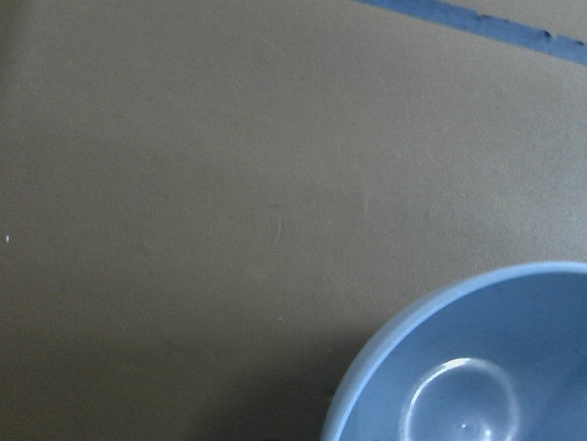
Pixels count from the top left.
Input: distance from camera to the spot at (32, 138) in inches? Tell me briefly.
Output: Roughly 6.7 inches.
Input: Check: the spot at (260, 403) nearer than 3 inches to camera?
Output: nope
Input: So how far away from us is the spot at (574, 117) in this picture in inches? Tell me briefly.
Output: 7.5 inches.
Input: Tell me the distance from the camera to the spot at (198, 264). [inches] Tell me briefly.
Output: 6.8 inches.
